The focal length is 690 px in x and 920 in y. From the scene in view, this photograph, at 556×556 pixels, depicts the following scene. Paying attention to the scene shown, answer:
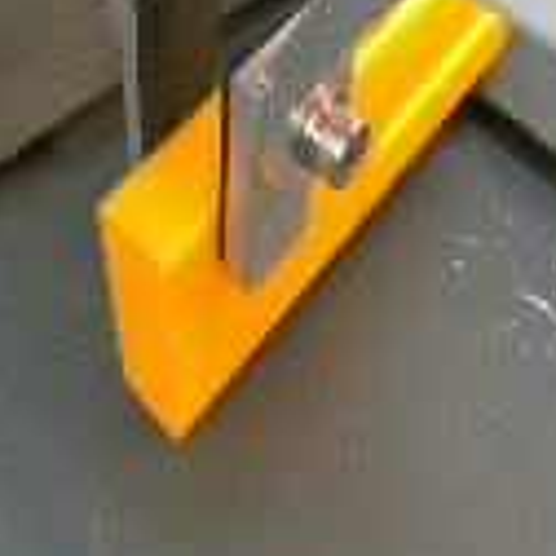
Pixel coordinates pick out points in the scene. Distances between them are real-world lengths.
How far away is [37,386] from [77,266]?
33 mm

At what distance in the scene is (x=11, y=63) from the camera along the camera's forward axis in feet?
0.661

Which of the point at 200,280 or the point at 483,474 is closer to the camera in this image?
the point at 200,280

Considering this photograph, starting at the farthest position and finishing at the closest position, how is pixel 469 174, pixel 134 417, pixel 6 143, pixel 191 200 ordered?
1. pixel 469 174
2. pixel 6 143
3. pixel 134 417
4. pixel 191 200

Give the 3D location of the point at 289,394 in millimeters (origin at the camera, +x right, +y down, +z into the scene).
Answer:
(3, 23, 183)

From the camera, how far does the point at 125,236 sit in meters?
0.146

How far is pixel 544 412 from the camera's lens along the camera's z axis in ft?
0.640

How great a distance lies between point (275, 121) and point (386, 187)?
0.310 ft

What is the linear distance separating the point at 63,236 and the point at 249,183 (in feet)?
0.285

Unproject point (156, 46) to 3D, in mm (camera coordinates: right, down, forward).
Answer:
(-26, -37, 145)

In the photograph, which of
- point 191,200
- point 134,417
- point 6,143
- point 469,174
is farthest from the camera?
point 469,174

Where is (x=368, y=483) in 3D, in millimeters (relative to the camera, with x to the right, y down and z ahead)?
(22, 38, 173)

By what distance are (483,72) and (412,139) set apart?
0.151 feet

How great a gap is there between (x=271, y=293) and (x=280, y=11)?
0.434 ft

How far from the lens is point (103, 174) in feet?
0.707

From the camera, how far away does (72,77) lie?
0.705 feet

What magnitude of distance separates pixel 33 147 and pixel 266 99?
12.1cm

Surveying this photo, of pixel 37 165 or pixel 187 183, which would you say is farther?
pixel 37 165

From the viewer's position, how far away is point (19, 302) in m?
0.183

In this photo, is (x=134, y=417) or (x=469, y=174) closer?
(x=134, y=417)

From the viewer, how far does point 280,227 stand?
148 mm

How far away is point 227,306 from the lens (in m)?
0.160

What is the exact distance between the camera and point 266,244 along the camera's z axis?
14.7 cm
